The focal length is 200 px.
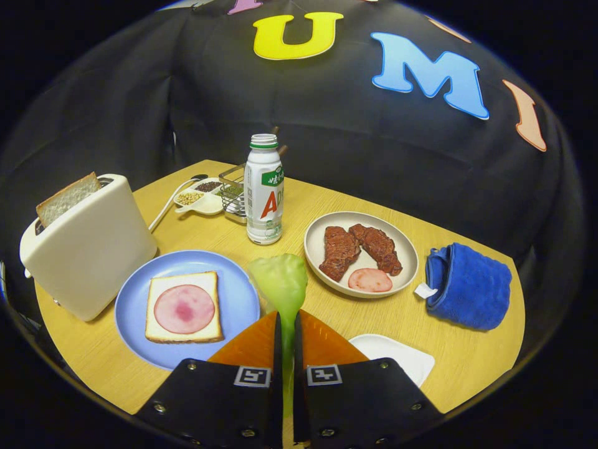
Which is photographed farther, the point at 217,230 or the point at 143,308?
the point at 217,230

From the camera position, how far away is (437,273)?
27.2cm

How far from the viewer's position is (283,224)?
410 mm

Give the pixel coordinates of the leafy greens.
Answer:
[281, 280]

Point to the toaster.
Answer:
(88,249)

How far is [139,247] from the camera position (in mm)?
239

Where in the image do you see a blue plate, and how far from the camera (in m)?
(240, 299), 0.236 m

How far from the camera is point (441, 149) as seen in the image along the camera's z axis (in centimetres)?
38.6

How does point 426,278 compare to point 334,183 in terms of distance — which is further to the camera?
point 334,183

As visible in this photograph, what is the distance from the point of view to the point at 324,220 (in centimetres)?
38.8

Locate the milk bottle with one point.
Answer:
(265, 193)

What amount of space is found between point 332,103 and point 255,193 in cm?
38.4

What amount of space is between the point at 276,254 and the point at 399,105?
19.81 inches

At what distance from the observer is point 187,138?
68.8 centimetres

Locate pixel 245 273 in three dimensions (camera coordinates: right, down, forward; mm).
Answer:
(-70, 73, 248)

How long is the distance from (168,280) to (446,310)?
412 millimetres

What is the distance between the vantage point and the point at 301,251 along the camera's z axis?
0.35 meters

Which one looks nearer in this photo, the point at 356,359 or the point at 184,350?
the point at 356,359

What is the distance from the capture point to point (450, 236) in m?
0.41

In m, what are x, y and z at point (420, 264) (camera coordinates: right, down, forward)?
(0.232, 0.084, 0.323)

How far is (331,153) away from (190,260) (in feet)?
1.53
